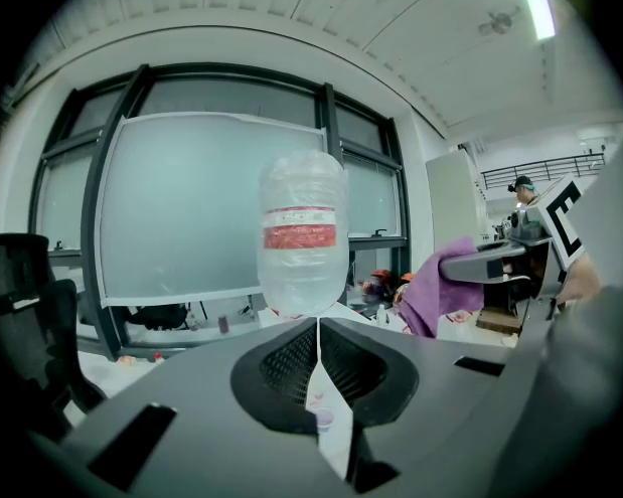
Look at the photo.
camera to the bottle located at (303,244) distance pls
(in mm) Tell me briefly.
Close to 343 mm.
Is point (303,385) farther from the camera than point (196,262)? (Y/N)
N
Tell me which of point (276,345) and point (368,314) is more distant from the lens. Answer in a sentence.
That's point (368,314).
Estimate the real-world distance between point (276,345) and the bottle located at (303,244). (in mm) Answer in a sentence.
That's roughly 279 mm.
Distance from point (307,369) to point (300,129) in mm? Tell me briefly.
Estimated: 1344 mm.
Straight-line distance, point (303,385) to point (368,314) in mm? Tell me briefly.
About 1323 mm, straight-line.
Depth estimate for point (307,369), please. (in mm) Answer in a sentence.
The camera is 91 mm from point (307,369).
